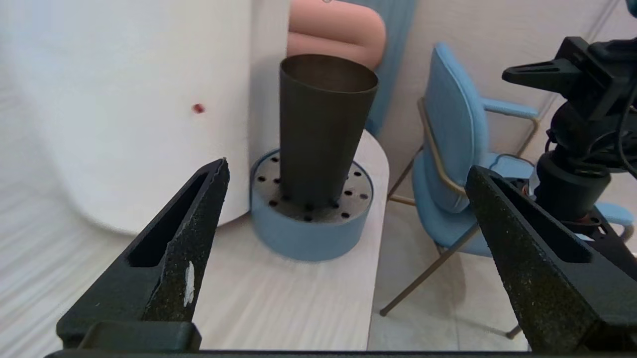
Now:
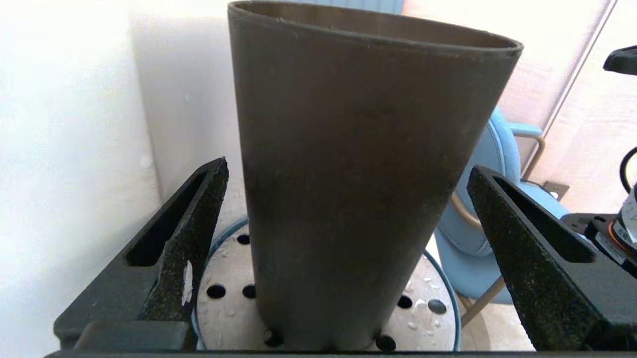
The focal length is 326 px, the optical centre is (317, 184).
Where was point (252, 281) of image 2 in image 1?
[278, 176]
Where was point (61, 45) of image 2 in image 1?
[233, 81]
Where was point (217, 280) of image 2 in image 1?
[262, 174]
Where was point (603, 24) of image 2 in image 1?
[607, 17]
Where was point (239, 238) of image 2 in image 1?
[272, 159]
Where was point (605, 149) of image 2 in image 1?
hidden
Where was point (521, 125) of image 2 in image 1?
[514, 105]
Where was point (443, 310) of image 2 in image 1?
[366, 197]
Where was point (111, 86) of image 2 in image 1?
[242, 92]
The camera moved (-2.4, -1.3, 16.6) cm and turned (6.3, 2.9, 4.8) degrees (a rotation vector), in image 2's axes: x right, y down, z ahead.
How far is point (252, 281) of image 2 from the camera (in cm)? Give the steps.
Same point in image 1: (278, 176)
Lens distortion: small
With the camera's turn undone = (278, 176) rotated by (-6.3, -2.9, -4.8) degrees = (262, 216)
Disparity in y = 216 - 281 = -65 px
Pixels from centre = 216 - 184 = 32 px
Depth = (focal length × move down - pixels from centre × move ahead) / disparity = (326 × (-1.3) - 32 × 16.6) / (-65) = (-423.8 - 531.2) / (-65) = -955 / (-65) = 14.7 cm
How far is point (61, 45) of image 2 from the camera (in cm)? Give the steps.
Same point in image 1: (233, 81)
Lens distortion: small
With the camera's turn undone = (233, 81) rotated by (-6.3, -2.9, -4.8) degrees = (211, 126)
Disparity in x = 211 - 61 = 150 px
Pixels from centre = 211 - 317 = -106 px
Depth = (focal length × move right - pixels from centre × move ahead) / disparity = (326 × (-2.4) - (-106) × 16.6) / 150 = (-782.4 - (-1759.6)) / 150 = 977.2 / 150 = 6.5 cm
